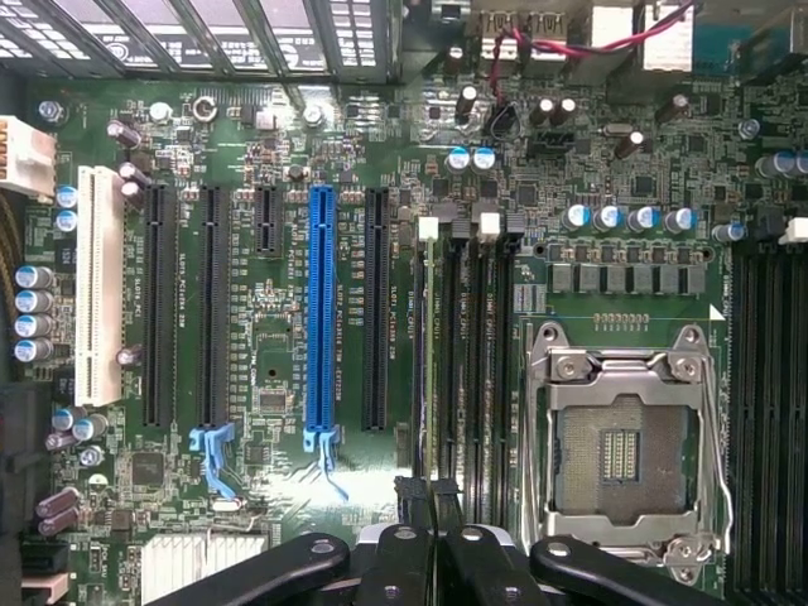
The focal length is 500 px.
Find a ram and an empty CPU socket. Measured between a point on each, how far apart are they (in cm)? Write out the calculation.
Ram: at (432, 366), depth ≈ 18.8 cm
Empty CPU socket: at (625, 442), depth ≈ 19.1 cm
Difference in the image plane ≈ 8.1 cm
Depth difference = 19.1 − 18.8 = 0.3 cm
Distance = √(difference in the image plane² + depth difference²) = √(8.1² + 0.3²) = 8.1 cm
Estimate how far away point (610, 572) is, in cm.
8.5
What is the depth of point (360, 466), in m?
0.191
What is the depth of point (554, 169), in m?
0.193
